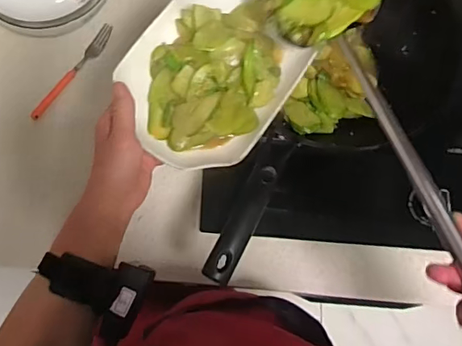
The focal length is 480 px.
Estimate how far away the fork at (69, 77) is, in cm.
76.7
